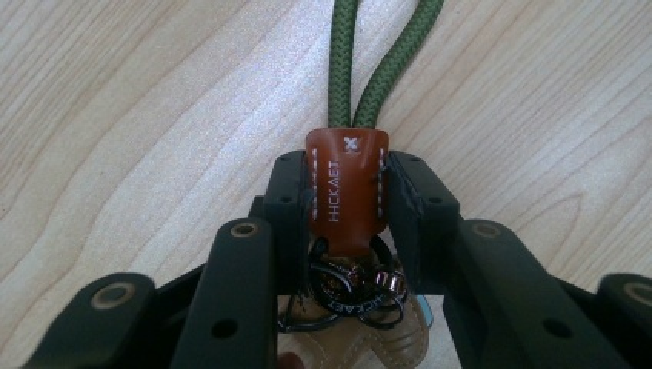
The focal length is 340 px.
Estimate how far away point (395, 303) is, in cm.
9.0
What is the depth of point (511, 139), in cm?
11.3
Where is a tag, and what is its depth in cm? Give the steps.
Location: (345, 149)
Endpoints: (347, 128), (347, 255)
Apparent size = 255 - 128 = 127 px
Physical size ≈ 3.4 cm
Depth = focal length · physical size / apparent size = 340 · 3.4 / 127 = 9.1 cm
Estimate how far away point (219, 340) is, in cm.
4.9
